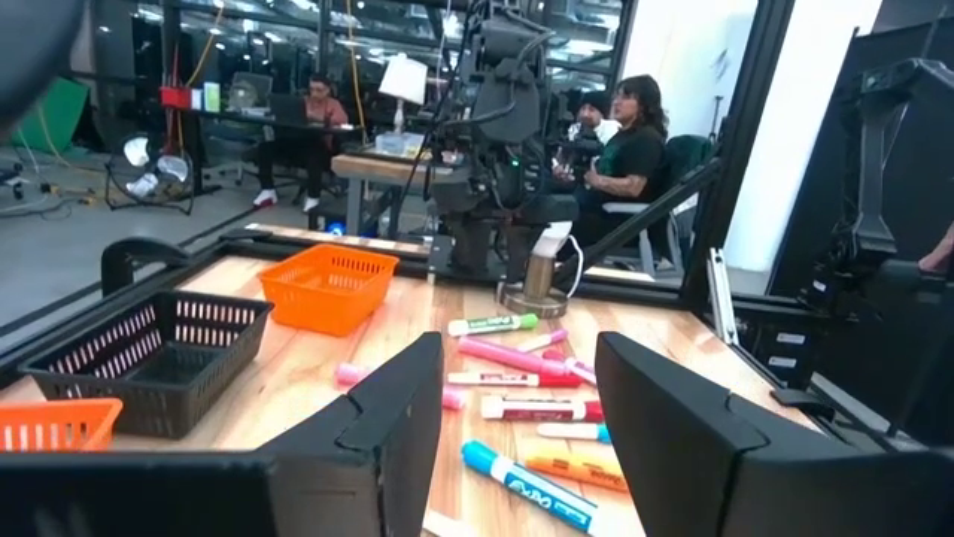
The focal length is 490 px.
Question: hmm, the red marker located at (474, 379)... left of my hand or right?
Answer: left

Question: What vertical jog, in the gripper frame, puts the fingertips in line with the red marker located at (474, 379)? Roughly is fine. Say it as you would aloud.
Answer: down: two hundred five millimetres

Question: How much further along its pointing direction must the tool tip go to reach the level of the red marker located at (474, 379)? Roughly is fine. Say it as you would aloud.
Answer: three hundred sixteen millimetres

